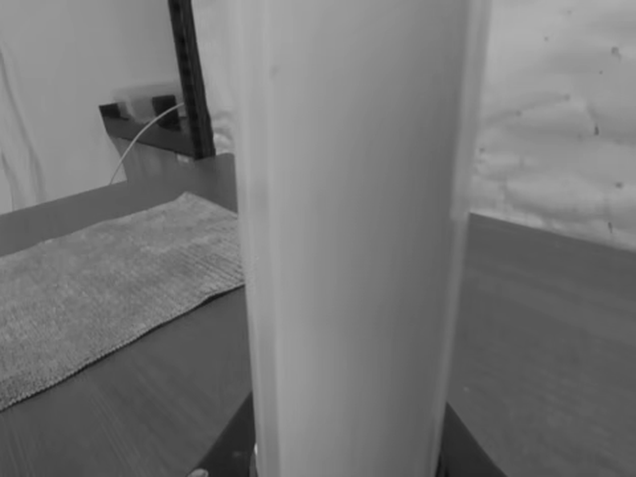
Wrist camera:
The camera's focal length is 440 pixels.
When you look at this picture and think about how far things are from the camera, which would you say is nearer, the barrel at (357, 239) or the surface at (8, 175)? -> barrel at (357, 239)
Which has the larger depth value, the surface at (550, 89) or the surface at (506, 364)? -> surface at (550, 89)
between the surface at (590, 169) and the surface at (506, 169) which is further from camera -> surface at (506, 169)
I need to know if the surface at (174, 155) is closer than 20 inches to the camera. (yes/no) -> no
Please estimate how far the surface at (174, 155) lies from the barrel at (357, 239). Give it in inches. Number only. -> 49.0
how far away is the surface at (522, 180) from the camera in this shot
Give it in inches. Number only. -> 18.2
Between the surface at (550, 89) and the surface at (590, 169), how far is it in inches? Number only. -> 3.4
